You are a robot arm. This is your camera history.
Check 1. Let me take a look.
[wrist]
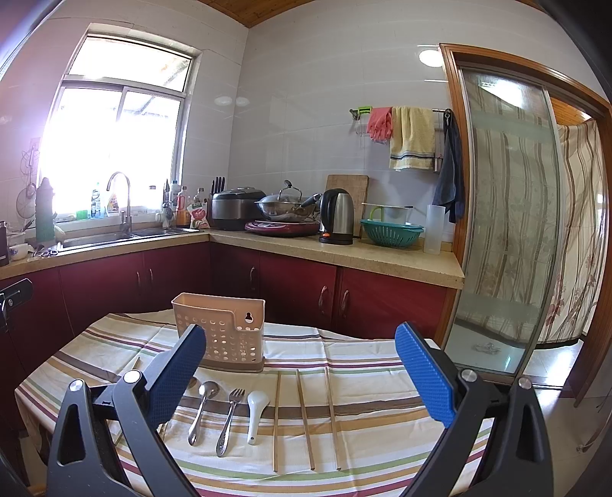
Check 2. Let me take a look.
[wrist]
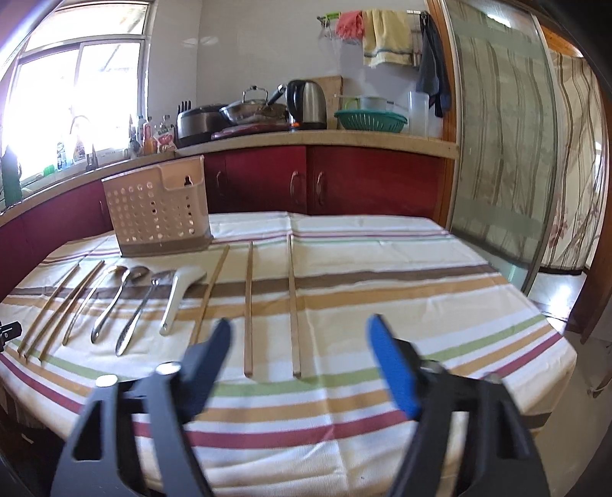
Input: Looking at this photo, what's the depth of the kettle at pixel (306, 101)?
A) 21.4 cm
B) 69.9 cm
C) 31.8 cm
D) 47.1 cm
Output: B) 69.9 cm
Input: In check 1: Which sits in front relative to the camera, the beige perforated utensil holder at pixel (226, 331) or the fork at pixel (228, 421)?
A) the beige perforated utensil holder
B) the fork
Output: B) the fork
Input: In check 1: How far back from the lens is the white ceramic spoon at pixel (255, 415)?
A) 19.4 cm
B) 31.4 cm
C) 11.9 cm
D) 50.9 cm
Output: B) 31.4 cm
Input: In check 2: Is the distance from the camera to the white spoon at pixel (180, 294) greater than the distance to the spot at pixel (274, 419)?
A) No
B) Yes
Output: B) Yes
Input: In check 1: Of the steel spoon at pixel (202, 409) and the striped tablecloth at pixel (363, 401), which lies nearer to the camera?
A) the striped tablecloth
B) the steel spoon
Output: B) the steel spoon
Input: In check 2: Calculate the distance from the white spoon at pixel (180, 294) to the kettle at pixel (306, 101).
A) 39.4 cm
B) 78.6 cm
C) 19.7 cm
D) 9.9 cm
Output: B) 78.6 cm
